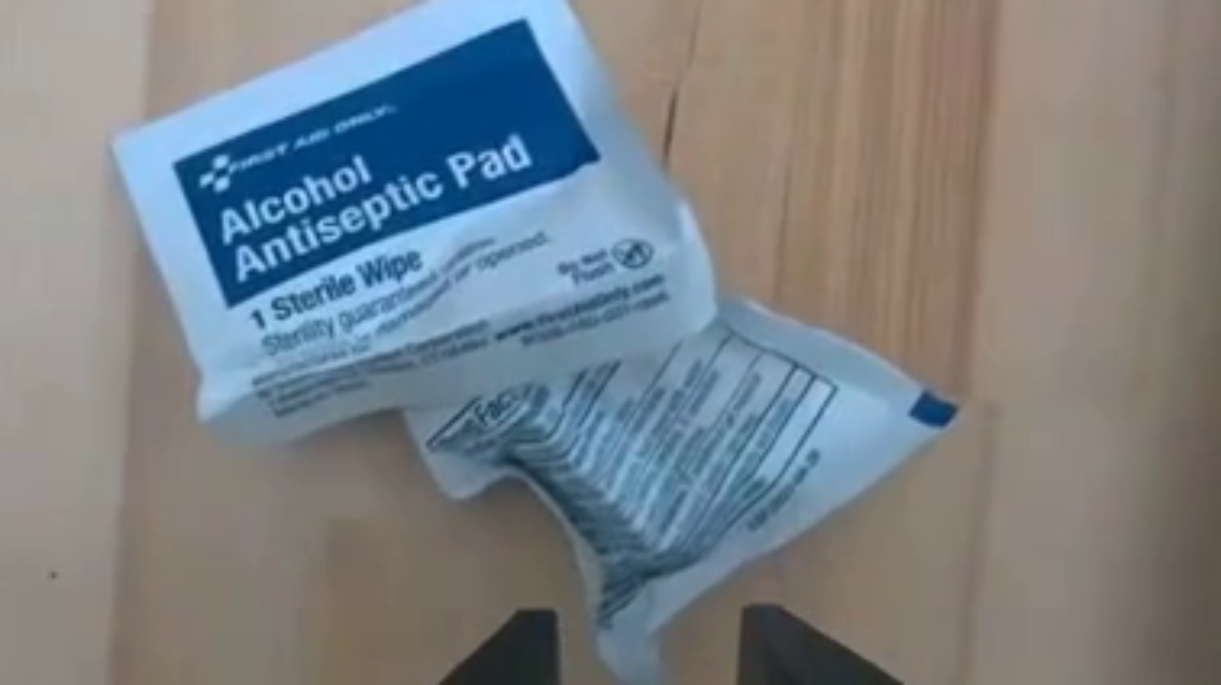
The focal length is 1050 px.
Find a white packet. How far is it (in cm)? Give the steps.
Location: (421, 224)
Opposite edges: (170, 293), (641, 142)
Apparent size = √((641 - 170)² + (293 - 142)²) = 495 px
Physical size ≈ 4.8 cm
Distance = focal length × physical size / apparent size = 1050 × 4.8 / 495 = 10.2 cm
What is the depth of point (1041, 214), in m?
0.118
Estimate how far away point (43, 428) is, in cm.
10.7
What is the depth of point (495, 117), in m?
0.105
